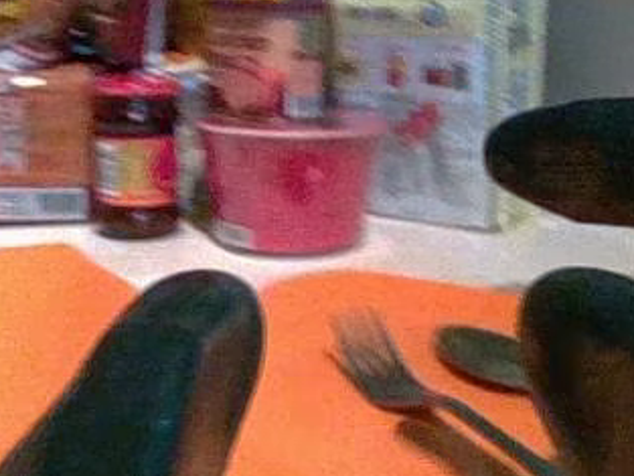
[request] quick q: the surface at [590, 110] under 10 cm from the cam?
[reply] no
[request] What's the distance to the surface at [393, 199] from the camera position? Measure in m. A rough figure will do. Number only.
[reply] 0.61
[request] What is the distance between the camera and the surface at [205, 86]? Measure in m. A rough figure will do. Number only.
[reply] 0.57
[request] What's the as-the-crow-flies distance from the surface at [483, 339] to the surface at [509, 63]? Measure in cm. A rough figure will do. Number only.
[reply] 26
